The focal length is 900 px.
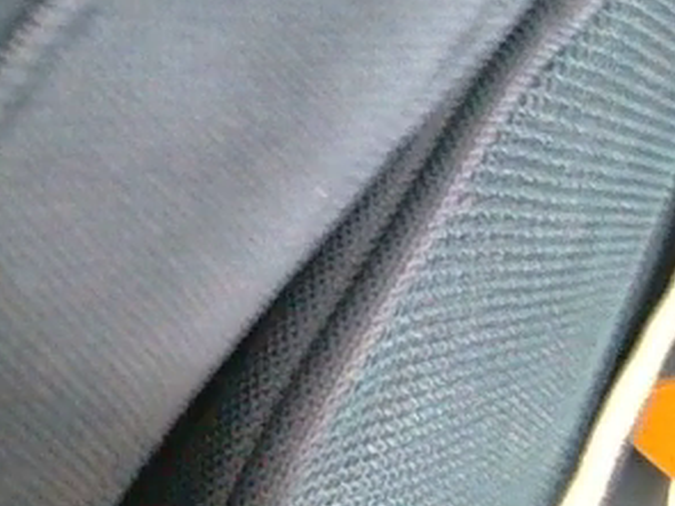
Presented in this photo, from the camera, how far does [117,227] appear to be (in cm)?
6.5

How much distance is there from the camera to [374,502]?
109 mm

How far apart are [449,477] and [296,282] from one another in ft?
0.18

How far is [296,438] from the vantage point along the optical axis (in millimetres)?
79

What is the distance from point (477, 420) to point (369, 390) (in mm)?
35

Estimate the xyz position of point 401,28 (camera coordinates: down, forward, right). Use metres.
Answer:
(-0.021, 0.085, 0.006)

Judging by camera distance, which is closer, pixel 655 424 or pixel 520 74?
pixel 520 74

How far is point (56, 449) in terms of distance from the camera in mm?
65

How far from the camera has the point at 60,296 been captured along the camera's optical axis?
2.44 inches

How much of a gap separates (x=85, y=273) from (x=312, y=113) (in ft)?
0.09

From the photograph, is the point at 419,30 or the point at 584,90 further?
the point at 584,90

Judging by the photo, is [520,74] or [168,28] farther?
[520,74]

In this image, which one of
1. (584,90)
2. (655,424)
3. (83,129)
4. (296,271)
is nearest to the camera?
(83,129)

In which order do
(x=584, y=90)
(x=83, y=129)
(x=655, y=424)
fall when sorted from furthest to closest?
(x=655, y=424), (x=584, y=90), (x=83, y=129)

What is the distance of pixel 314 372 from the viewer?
8.1 centimetres

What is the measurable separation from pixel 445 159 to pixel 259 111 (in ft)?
0.08

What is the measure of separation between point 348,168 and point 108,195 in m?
0.03

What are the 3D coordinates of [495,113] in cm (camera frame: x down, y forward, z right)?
(-1.4, 9.6, 1.6)

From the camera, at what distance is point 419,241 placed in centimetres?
8.8

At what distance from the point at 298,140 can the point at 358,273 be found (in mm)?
14

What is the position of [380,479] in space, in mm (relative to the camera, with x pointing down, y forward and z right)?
(27, 109, 5)

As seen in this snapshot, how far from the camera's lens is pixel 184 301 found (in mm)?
72

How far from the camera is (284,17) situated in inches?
2.95
